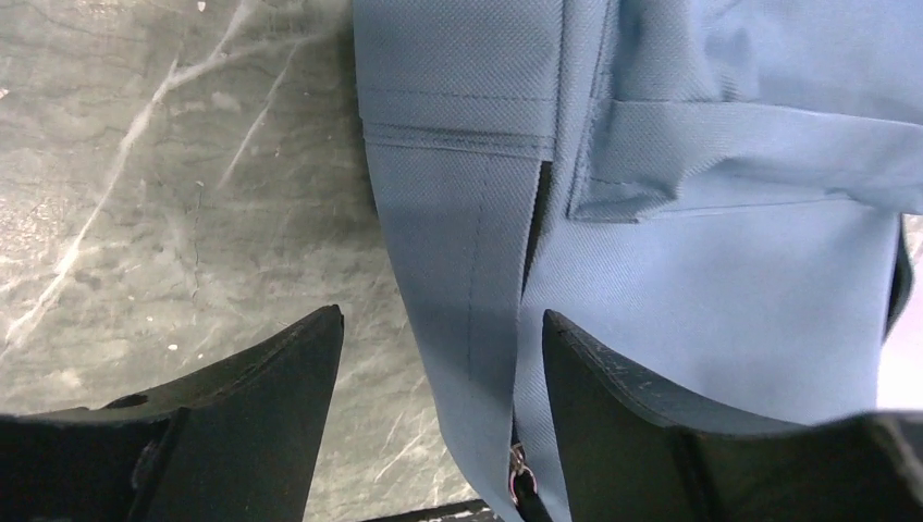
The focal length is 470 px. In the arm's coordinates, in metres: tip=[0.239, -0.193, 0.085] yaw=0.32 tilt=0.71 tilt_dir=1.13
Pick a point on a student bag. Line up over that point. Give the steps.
Student bag: at (709, 315)
Where the gripper would land: (419, 299)
Error right in the image: about 0.130 m
Error up in the image: about -0.028 m
Image right, in the arm's axes = (cos(yaw), sin(yaw)) = (cos(0.32), sin(0.32)) = (0.949, 0.315)
Image up, in the arm's axes = (-sin(yaw), cos(yaw)) = (-0.315, 0.949)
Move = error right * image right + error up * image up = 0.130 * (0.949, 0.315) + (-0.028) * (-0.315, 0.949) = (0.132, 0.014) m
Target = tip + move = (0.239, -0.193) + (0.132, 0.014) = (0.371, -0.179) m
Distance to move = sqrt(0.132^2 + 0.014^2) = 0.133 m
Lined up before moving (within 0.02 m)? 0.133 >= 0.02, so no
